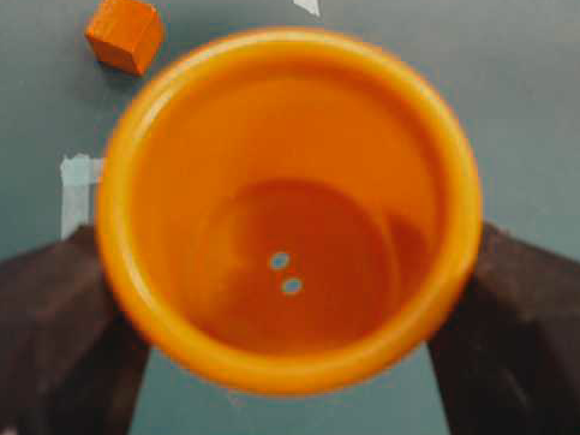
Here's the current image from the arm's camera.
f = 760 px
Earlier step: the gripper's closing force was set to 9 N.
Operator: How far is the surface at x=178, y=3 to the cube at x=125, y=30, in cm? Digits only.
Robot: 4.2
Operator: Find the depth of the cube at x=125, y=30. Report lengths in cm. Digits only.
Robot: 34.0
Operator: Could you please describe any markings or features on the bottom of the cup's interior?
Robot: There are two small, light holes or spots close together on the bottom of the cup.
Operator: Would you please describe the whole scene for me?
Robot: An orange cup is seen from above, with its open rim facing the camera and dark, blurry gripper fingers on either side of it. Behind it is a grey-green surface with a small orange block near the top left. Some pale tape is also visible on the surface.
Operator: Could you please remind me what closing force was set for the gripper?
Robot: 9 N
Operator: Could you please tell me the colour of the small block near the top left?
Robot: Orange
